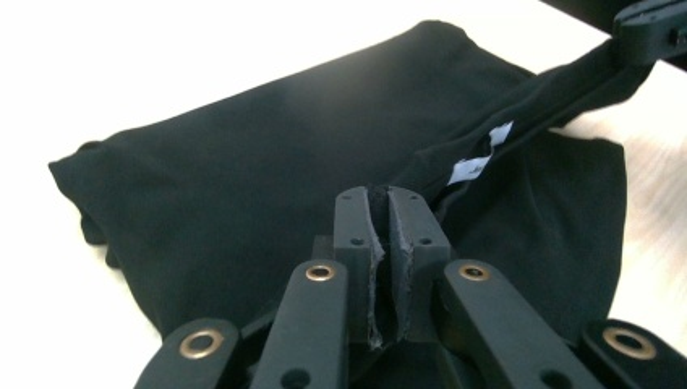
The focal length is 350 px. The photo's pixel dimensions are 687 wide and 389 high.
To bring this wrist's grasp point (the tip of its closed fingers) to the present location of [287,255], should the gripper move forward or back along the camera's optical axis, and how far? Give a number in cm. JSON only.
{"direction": "forward", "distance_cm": 6.8}

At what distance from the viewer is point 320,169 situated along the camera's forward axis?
221 mm

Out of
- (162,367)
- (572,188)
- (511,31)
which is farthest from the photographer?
(511,31)

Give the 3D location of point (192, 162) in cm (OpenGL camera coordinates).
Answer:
(-8.8, 1.9, -20.3)

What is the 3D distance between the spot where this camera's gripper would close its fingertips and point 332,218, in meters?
0.091

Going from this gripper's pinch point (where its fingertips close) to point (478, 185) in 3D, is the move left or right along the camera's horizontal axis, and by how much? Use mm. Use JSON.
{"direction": "right", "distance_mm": 82}

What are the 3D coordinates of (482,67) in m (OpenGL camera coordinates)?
(0.123, 0.113, -0.311)

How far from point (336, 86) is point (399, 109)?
0.052 m

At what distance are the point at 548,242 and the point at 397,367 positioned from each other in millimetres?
127

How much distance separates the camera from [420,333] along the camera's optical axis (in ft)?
0.267

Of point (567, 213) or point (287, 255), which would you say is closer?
point (287, 255)

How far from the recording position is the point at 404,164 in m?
0.236

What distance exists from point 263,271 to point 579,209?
210 mm

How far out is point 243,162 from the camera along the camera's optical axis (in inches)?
8.30

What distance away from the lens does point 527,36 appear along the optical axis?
410 mm

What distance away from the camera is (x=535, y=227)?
0.725 ft

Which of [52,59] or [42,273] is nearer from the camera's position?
[42,273]

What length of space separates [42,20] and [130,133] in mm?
187

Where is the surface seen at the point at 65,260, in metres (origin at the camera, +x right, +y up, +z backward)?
(-0.137, -0.032, -0.172)

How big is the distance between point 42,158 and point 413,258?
0.773ft

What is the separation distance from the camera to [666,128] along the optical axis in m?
0.322

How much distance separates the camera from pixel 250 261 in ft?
0.568

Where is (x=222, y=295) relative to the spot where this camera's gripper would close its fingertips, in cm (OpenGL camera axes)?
(-6.5, -3.9, -4.8)

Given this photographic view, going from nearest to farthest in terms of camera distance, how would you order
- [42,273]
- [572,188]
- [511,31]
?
[42,273] → [572,188] → [511,31]

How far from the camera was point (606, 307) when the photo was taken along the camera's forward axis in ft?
0.640

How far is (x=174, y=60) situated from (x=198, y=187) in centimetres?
14.7
